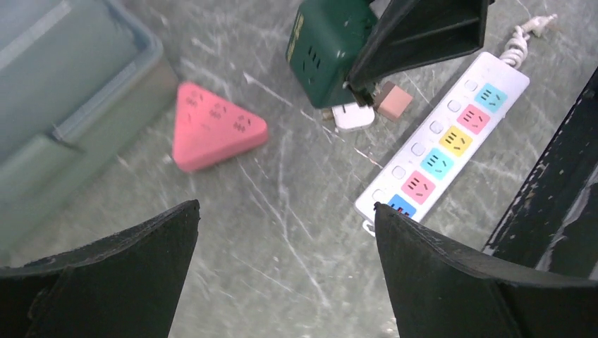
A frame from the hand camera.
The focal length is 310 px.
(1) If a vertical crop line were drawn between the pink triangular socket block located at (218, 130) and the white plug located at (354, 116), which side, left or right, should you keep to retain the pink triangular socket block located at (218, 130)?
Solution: left
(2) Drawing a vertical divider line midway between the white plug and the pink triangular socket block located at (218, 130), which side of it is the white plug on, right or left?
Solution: right
